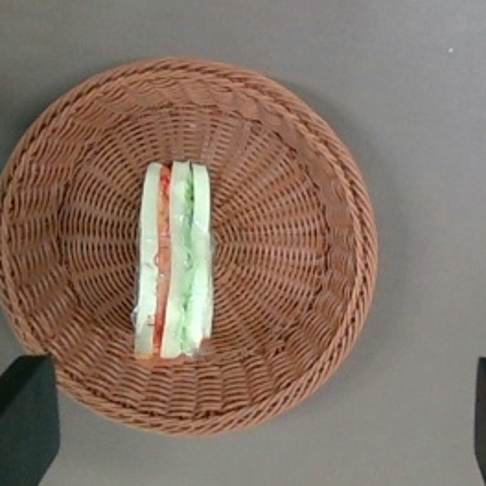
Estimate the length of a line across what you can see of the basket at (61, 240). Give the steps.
Real size ≈ 28.6 cm
Edge pixels: (183, 61), (183, 433)
Apparent size = 433 - 61 = 372 px
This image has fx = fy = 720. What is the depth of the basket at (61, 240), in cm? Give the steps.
Depth = focal length * real size / apparent size = 720 * 28.6 / 372 = 55.4 cm
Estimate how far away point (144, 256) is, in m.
0.507
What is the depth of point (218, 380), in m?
0.577
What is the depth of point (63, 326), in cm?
57.0
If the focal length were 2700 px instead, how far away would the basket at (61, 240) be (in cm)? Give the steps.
Depth = focal length * real size / apparent size = 2700 * 28.6 / 372 = 207.6 cm
